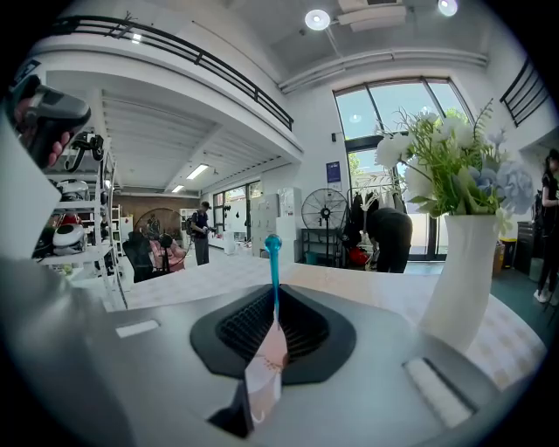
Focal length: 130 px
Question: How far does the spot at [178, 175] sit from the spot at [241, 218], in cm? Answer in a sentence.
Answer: The real-world distance between the spot at [241, 218] and the spot at [178, 175] is approximately 254.5 cm.

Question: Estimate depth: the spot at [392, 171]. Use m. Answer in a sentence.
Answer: The spot at [392, 171] has a depth from the camera of 2.106 m.

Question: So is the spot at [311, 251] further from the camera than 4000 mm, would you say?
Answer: no

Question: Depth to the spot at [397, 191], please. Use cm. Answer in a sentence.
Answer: The spot at [397, 191] sits 181.3 cm from the camera.

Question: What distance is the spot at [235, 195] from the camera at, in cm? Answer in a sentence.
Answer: The distance from the camera to the spot at [235, 195] is 481.0 cm.

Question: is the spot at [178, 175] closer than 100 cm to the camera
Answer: no

